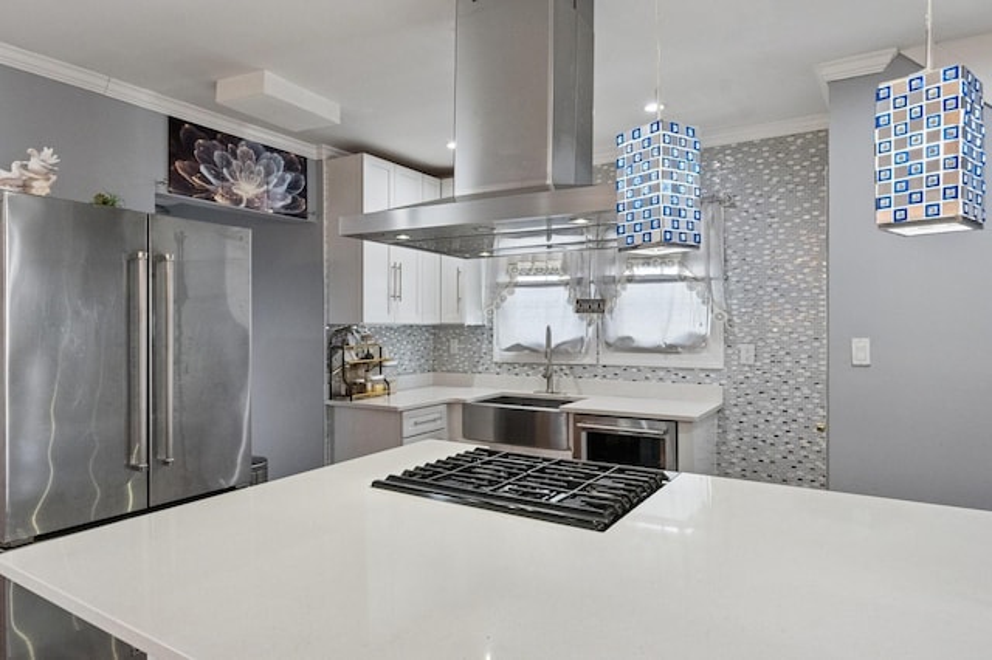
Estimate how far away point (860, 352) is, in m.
2.643
